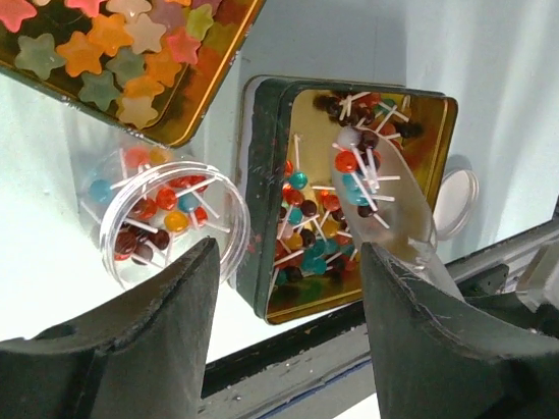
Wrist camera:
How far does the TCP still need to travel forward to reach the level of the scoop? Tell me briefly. Looks like 8.3 cm.
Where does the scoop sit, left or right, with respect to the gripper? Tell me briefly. The answer is right.
